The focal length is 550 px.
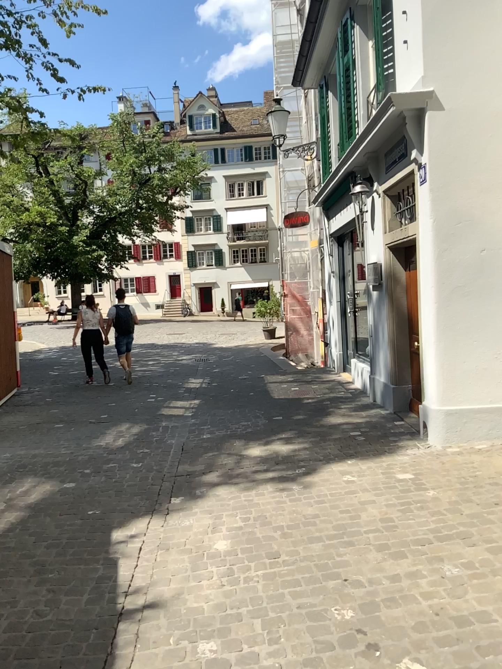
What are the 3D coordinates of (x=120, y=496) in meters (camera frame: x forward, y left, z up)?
(4.16, 0.99, -1.24)

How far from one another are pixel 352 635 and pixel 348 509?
1.27 meters

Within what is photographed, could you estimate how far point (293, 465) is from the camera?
457 centimetres

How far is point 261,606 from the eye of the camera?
2.54m

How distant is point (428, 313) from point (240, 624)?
130 inches

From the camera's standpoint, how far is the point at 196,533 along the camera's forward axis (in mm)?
3422

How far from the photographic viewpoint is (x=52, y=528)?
3.60 meters

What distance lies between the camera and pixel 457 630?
2230 millimetres

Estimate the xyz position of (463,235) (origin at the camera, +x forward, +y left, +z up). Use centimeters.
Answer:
(478, -183, 84)

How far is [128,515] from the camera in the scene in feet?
12.5

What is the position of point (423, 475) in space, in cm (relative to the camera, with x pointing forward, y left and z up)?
(401, -125, -104)

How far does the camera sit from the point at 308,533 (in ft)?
10.6

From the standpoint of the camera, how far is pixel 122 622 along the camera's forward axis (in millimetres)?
2547

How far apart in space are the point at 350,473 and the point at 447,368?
1.36 metres

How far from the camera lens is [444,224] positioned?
4.80 meters

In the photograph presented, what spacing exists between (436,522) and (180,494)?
1879mm
